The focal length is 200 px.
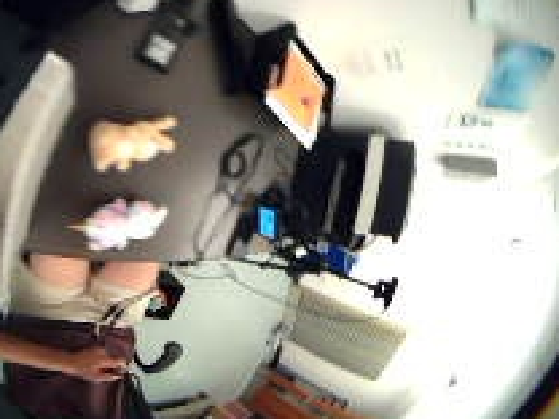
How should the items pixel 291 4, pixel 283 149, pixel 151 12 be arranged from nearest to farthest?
pixel 151 12 < pixel 291 4 < pixel 283 149

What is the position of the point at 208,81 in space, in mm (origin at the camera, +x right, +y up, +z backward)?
(-188, 345, -455)

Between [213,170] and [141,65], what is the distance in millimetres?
339

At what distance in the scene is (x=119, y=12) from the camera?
202 millimetres

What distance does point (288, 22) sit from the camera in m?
0.477

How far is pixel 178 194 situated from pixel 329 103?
2.275ft

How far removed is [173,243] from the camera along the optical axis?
1.646ft

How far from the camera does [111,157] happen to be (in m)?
0.273

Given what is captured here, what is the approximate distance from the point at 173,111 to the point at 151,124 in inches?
3.73

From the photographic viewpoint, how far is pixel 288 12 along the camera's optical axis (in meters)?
0.432

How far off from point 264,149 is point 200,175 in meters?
0.280

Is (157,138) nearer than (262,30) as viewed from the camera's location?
Yes

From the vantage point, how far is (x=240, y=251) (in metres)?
0.709

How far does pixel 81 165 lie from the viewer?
0.270 metres

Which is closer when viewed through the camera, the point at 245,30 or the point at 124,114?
the point at 124,114

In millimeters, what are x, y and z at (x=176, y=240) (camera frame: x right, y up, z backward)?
(-271, -94, -507)

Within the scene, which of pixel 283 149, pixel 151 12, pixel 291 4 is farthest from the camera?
pixel 283 149

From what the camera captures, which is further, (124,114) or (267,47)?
(267,47)

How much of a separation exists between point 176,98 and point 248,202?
40.8 centimetres

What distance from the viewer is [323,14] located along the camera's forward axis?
0.422 meters

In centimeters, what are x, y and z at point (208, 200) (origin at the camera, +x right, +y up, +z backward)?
(-20.2, 2.2, -56.3)

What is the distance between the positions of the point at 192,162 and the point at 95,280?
49.7 cm

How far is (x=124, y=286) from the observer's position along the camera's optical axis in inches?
20.10
